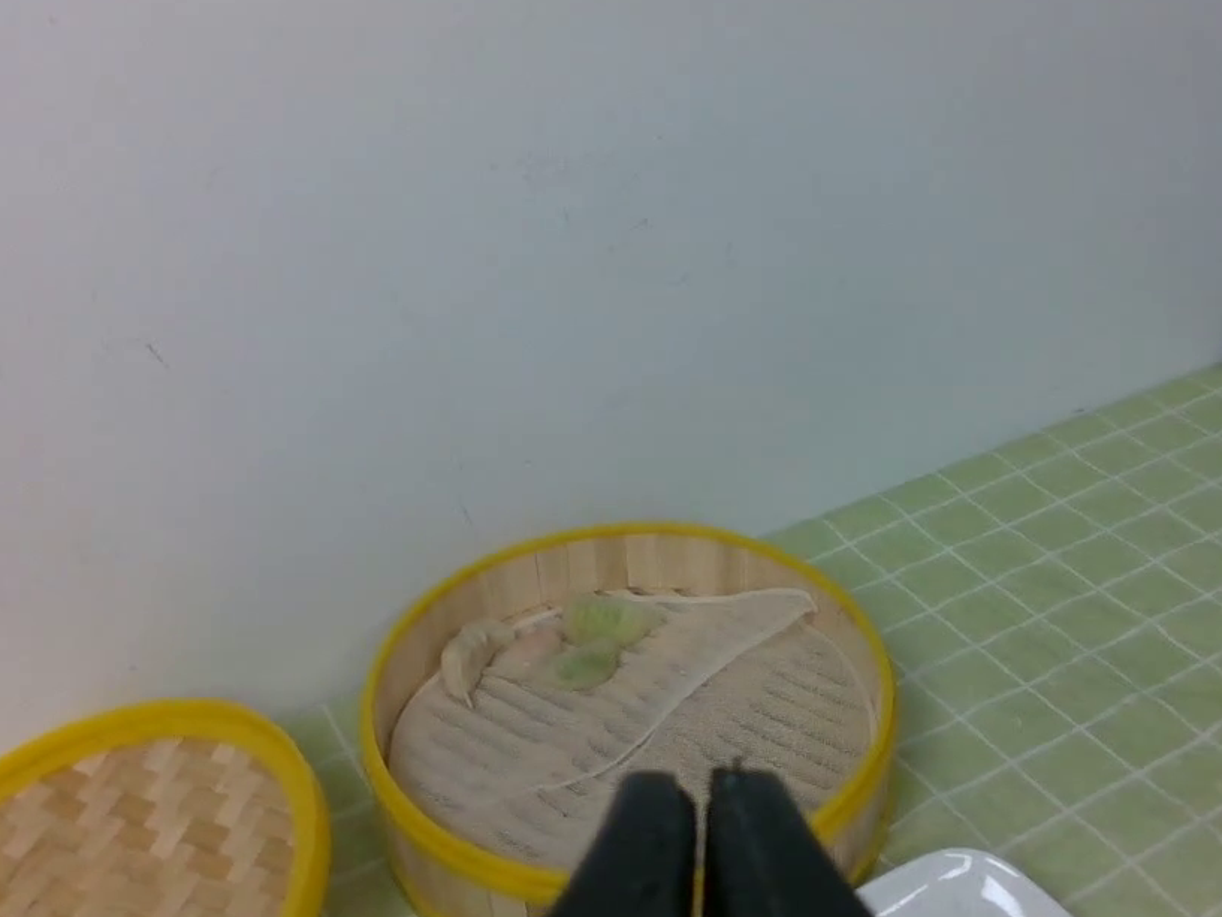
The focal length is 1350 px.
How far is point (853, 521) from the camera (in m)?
0.87
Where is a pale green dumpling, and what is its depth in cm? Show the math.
Pixel: (615, 620)
Endpoints: (562, 618), (660, 623)
Size in pixels = sqrt((660 - 562)^2 + (623 - 618)^2) = 98 px
Actual size ≈ 5.5 cm
Distance from the camera = focal length * actual size / size in pixels = 1350 * 5.5 / 98 = 75.8 cm
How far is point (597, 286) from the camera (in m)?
0.69
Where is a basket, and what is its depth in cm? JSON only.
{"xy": [84, 911], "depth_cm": 60.8}
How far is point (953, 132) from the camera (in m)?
0.76
